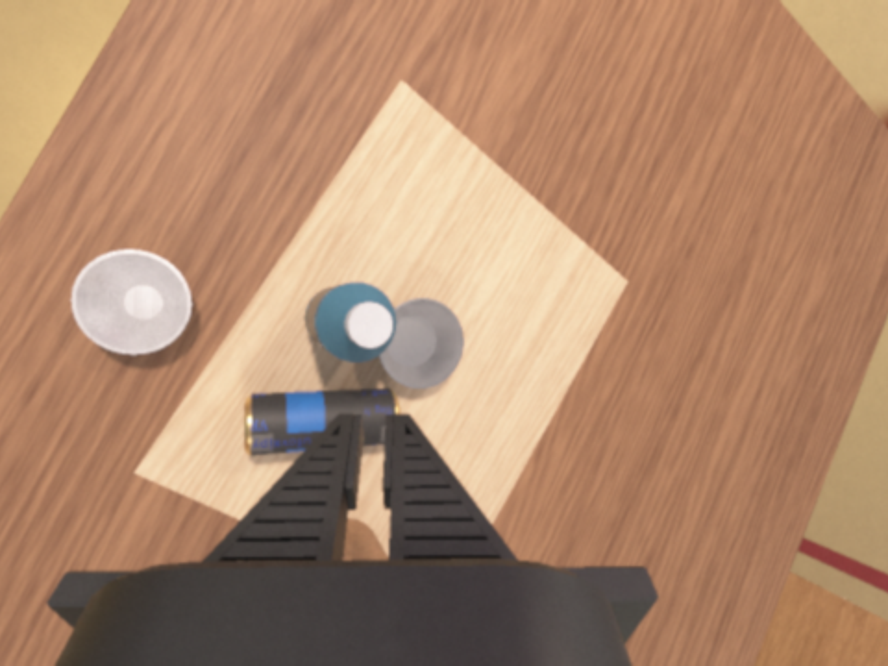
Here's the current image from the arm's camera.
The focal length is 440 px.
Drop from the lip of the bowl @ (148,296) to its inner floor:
3.0 centimetres
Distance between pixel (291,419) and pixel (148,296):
15.9 centimetres
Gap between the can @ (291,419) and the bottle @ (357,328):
3.5 centimetres
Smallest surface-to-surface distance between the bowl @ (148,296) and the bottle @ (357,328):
9.3 centimetres
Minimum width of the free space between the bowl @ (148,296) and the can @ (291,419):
7.4 centimetres
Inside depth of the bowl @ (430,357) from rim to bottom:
3.1 centimetres
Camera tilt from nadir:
23 degrees
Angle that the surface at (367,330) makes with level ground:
0 degrees
